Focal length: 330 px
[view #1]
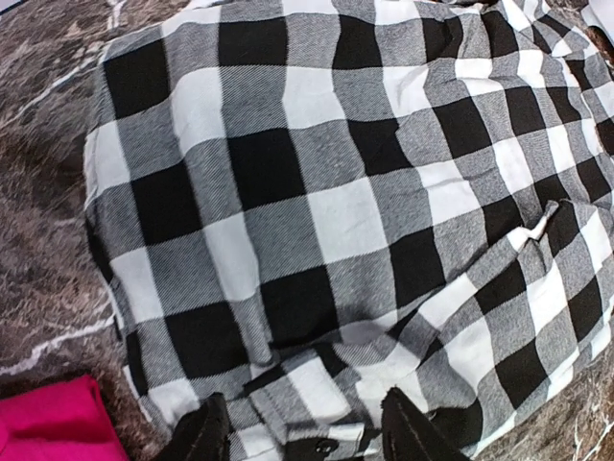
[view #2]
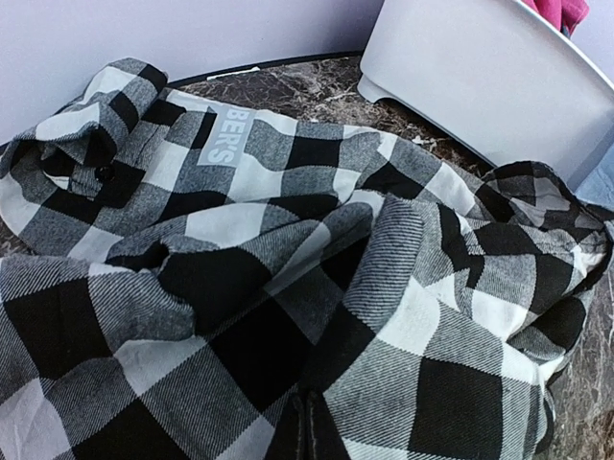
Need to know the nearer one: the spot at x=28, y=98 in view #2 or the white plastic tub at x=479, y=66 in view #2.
The spot at x=28, y=98 in view #2
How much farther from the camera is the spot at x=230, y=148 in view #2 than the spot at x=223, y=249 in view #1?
4.7 centimeters
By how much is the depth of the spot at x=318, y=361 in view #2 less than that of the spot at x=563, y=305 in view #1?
9.1 centimeters
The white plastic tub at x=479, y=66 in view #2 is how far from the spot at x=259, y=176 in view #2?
Roughly 21.3 centimeters
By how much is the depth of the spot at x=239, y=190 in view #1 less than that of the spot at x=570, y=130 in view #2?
4.7 centimeters
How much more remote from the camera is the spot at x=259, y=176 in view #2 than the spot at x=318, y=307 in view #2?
Roughly 3.4 centimeters
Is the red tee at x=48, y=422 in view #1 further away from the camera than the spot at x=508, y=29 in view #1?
Nope
